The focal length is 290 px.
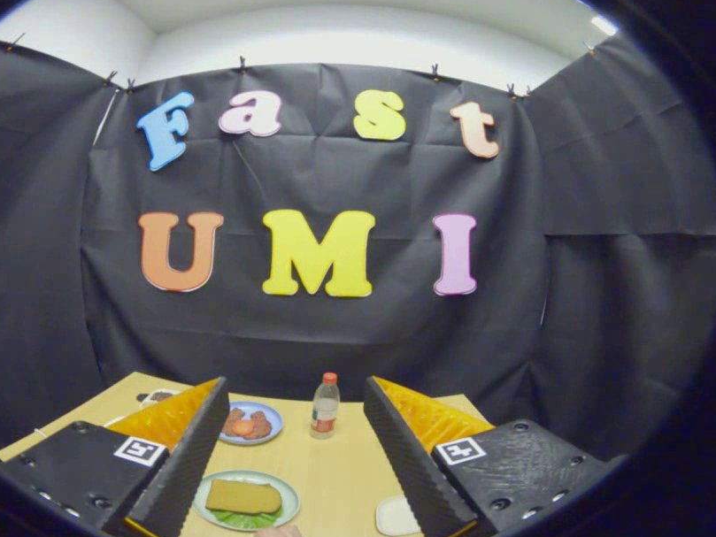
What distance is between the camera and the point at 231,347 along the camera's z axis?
34.71 inches

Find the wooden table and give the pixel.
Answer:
(338, 482)

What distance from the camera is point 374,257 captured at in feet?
3.067

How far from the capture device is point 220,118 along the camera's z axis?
81.2 cm

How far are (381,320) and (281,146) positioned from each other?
29.80 inches

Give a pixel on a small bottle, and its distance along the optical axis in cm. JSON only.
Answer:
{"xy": [326, 405], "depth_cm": 58.7}

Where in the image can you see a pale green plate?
[200, 499]

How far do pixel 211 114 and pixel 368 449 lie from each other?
1.332m

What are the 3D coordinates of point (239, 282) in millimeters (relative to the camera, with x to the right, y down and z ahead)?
(-390, 57, 887)

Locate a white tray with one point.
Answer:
(396,516)

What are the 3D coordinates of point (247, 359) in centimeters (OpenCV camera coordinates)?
(-37.0, 37.0, 89.1)

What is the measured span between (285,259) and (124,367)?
84.0cm

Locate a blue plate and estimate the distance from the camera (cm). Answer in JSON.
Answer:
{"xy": [269, 416], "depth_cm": 66.2}

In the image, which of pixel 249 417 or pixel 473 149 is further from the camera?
pixel 473 149

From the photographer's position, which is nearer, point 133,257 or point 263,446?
point 263,446

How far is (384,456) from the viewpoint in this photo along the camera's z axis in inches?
21.44

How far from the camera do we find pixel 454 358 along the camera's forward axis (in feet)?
3.276

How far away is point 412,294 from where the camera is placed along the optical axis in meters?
0.948

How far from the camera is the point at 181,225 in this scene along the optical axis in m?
0.833

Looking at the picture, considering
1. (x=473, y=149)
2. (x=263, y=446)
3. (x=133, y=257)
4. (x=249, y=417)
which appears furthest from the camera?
(x=473, y=149)

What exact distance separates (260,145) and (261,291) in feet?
1.897

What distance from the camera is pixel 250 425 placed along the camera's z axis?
0.591 metres
